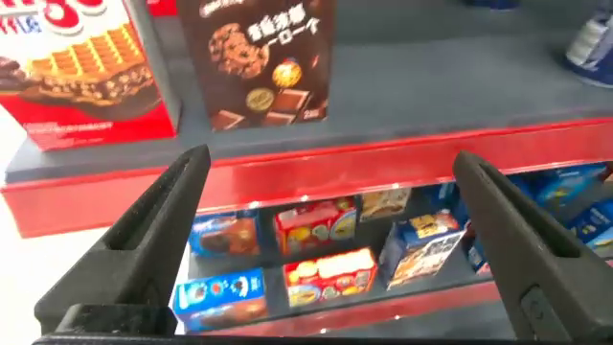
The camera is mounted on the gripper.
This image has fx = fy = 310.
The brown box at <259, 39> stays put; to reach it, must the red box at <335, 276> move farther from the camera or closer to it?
closer
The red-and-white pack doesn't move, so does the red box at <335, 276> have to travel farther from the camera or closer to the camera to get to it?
closer
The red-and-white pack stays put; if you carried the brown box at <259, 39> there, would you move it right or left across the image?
left
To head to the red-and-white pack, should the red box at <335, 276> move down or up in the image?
up
